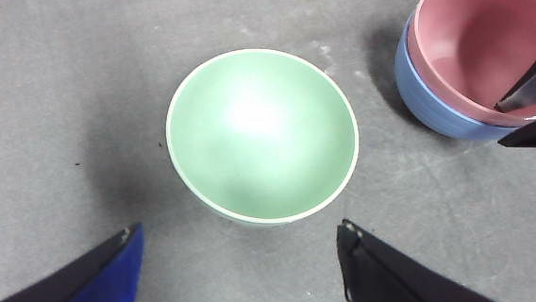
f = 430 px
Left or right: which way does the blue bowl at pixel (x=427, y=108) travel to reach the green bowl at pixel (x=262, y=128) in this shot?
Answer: left
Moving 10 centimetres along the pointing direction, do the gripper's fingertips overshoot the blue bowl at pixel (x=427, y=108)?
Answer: no
